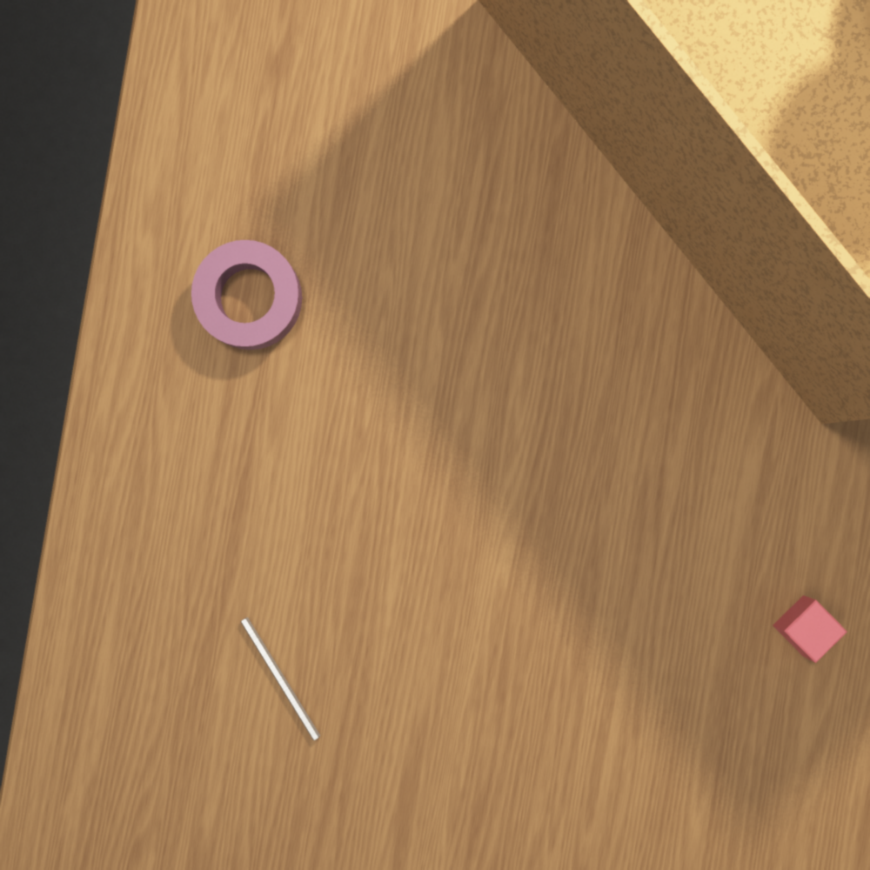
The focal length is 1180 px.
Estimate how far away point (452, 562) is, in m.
0.642
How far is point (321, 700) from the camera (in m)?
0.640
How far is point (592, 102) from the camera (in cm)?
60.3
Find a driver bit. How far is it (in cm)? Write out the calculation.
Location: (280, 679)
Edge pixels: (244, 620), (316, 737)
Size in pixels = sqrt((316 - 244)^2 + (737 - 620)^2) = 137 px
Actual size: about 7.5 cm
Depth = focal length * actual size / size in pixels = 1180 * 7.5 / 137 = 64.6 cm
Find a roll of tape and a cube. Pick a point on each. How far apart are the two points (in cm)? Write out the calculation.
Roll of tape: at (216, 280), depth: about 62.6 cm
Cube: at (809, 628), depth: about 61.7 cm
Offset in the image plane: about 36.3 cm
Depth offset = 62.6 - 61.7 = 0.9 cm
Straight-line distance = sqrt(offset in the image plane^2 + depth offset^2) = sqrt(36.3^2 + 0.9^2) = 36.3 cm
